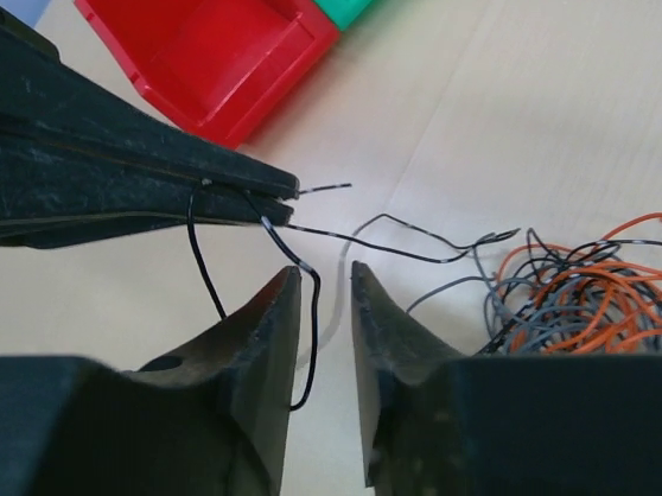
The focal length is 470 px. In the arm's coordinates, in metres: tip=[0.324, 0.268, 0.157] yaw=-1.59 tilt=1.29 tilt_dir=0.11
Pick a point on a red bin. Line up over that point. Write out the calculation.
Red bin: at (211, 30)
Where the gripper would land: (428, 331)
Offset right in the image ≈ -0.165 m
Offset up in the image ≈ 0.264 m
Image right, in the arm's axes = (cos(yaw), sin(yaw)) = (cos(-1.59), sin(-1.59)) = (-0.019, -1.000)
Image up, in the arm's axes = (-sin(yaw), cos(yaw)) = (1.000, -0.019)
Move = offset right × image right + offset up × image up = -0.165 × (-0.019, -1.000) + 0.264 × (1.000, -0.019) = (0.267, 0.160) m
New position = tip + move = (0.324, 0.268) + (0.267, 0.160) = (0.591, 0.428) m
Length of the move = √(0.267² + 0.160²) = 0.311 m
Lined up already (within 0.02 m)? 0.311 ≥ 0.02, so no
